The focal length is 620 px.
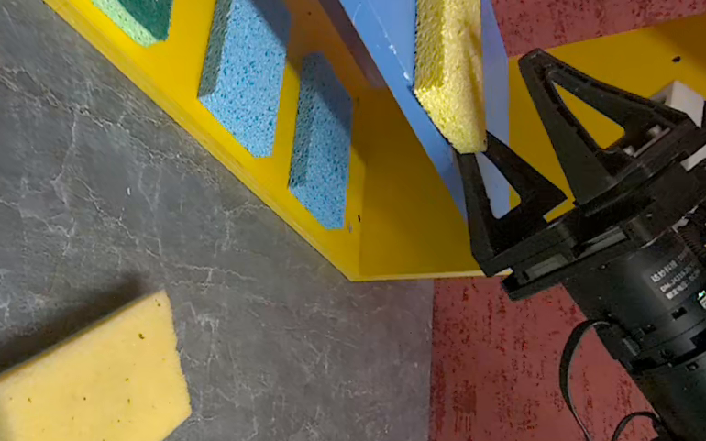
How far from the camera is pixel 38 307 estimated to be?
10.42 inches

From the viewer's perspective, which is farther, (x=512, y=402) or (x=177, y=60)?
(x=512, y=402)

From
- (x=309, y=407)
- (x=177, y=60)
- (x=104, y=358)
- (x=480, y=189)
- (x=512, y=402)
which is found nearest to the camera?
(x=104, y=358)

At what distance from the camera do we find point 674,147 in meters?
0.335

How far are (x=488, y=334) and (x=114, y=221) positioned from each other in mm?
688

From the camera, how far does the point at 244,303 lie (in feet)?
1.432

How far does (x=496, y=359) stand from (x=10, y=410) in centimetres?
75.7

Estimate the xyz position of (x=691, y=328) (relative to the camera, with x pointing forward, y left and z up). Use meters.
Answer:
(0.339, -0.155, -0.049)

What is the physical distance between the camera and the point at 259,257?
18.23 inches

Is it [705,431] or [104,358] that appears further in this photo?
[705,431]

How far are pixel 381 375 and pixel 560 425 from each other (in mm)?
285

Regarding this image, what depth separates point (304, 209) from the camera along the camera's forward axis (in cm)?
51.5

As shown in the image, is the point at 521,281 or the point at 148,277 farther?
the point at 521,281

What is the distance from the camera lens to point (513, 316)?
3.007 feet

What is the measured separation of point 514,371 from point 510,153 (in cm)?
53.5

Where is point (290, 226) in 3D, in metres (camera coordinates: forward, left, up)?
(0.513, 0.055, -0.005)

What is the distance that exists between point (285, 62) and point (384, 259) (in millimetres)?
205

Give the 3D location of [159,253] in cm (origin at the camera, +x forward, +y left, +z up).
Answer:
(35.2, 11.6, -1.8)

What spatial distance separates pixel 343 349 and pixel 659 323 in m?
0.309

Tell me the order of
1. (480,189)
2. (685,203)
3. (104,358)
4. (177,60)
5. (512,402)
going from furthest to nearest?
1. (512,402)
2. (480,189)
3. (177,60)
4. (685,203)
5. (104,358)

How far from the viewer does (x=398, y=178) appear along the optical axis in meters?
0.635

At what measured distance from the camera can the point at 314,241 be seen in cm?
54.1

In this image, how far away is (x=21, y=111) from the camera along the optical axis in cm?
26.5
